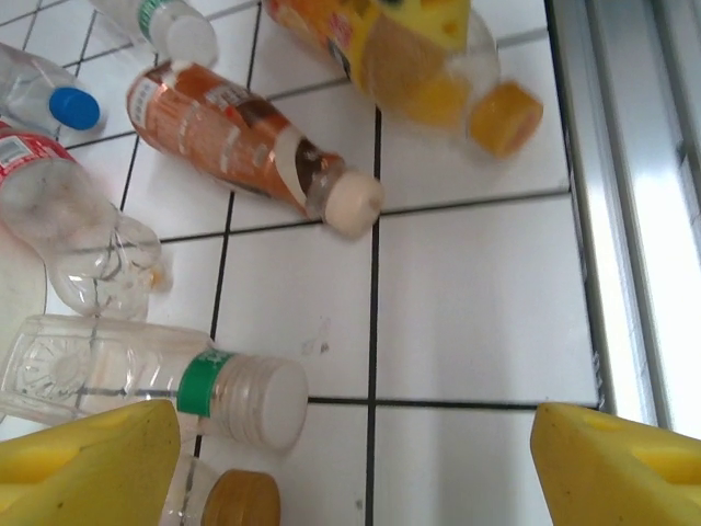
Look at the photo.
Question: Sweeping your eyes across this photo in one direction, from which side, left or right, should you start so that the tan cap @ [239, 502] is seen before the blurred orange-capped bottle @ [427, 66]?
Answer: left

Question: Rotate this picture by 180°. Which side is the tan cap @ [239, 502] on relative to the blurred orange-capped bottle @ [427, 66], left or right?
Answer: right

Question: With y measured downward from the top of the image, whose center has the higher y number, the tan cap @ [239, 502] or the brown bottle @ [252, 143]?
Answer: the tan cap

